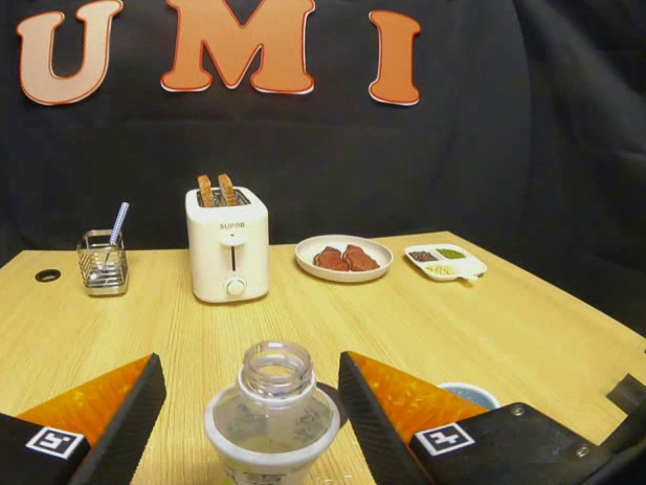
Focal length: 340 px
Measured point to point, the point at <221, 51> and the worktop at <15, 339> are 710 millimetres apart.
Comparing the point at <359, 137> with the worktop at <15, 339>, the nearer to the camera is the worktop at <15, 339>.
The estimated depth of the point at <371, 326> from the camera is 453 millimetres.
